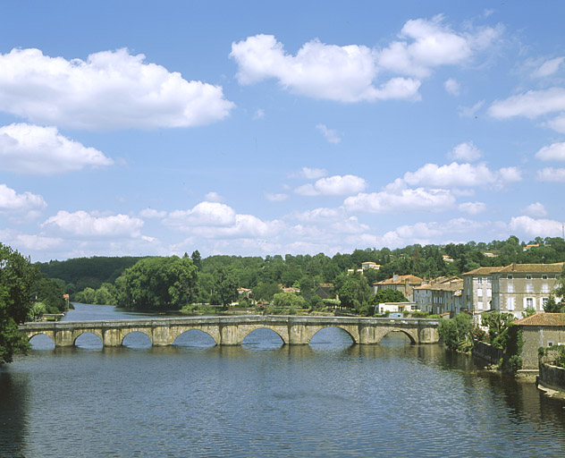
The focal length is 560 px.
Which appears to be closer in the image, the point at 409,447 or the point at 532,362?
the point at 409,447

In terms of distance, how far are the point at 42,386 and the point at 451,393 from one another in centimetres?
4168

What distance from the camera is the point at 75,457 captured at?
3653 centimetres

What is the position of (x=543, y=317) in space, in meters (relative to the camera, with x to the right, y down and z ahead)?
(28.75, 9.68, 61.28)

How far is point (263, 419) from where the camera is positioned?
151 feet

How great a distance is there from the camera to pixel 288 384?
60.2 m

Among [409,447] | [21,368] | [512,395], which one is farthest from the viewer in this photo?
[21,368]

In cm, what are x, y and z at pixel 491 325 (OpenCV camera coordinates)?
(2717, 1251, 7256)

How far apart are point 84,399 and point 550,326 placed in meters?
48.4

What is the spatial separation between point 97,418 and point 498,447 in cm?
3121

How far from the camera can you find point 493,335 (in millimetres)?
72312

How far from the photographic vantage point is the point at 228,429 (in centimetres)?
4331

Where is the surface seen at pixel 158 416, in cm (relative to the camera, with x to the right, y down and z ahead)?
(-1043, 1577, 4694)

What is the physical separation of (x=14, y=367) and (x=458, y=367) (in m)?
55.7

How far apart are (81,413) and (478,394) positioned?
3705cm

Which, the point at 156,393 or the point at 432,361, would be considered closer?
the point at 156,393

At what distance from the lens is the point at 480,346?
256 ft

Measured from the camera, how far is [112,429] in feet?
141

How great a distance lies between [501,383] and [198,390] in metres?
31.8

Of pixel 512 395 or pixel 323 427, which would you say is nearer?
pixel 323 427

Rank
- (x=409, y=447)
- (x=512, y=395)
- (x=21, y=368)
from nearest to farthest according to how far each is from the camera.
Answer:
(x=409, y=447), (x=512, y=395), (x=21, y=368)

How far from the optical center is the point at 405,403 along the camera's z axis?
51156 millimetres

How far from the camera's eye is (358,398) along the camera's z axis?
53469 mm
